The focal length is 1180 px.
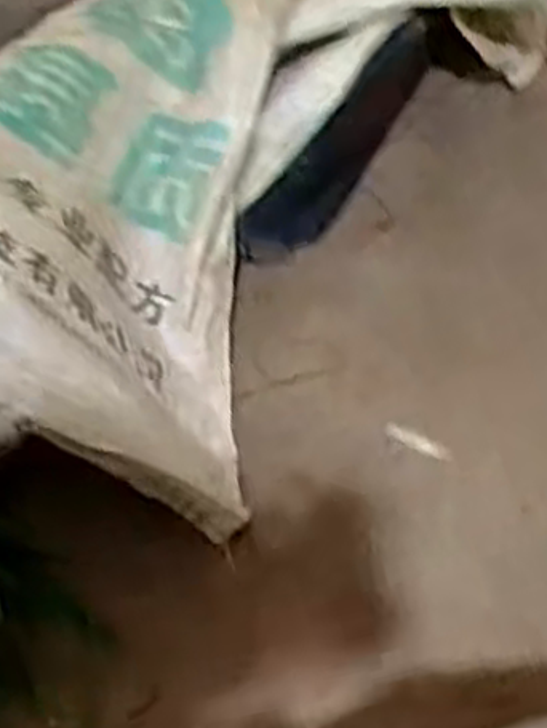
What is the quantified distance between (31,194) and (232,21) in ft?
0.732

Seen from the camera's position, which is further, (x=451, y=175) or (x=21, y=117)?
(x=451, y=175)

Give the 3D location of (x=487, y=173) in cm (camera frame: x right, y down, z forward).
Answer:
(18.3, -16.2, 101.3)

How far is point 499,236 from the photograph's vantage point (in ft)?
3.136

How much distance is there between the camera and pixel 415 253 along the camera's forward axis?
98.1cm

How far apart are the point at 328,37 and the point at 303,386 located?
27.0 centimetres

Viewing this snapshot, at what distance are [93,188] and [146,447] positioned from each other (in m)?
0.213

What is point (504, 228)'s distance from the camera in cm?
95.5

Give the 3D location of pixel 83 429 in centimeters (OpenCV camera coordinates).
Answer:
(-12.9, 4.5, 81.5)

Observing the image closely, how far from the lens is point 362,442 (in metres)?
0.898

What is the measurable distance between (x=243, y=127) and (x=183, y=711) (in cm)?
44.6

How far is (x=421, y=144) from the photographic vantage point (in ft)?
3.499

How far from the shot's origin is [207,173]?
0.937m

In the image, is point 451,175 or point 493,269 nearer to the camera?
point 493,269

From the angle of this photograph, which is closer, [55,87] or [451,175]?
[55,87]

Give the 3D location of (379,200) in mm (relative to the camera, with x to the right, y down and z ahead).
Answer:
(94, -143, 1047)

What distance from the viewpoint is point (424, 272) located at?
3.144 feet

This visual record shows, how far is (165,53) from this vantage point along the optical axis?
0.959 meters

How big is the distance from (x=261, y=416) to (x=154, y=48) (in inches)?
11.82

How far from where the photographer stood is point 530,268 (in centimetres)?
93.4

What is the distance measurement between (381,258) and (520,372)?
0.167 m
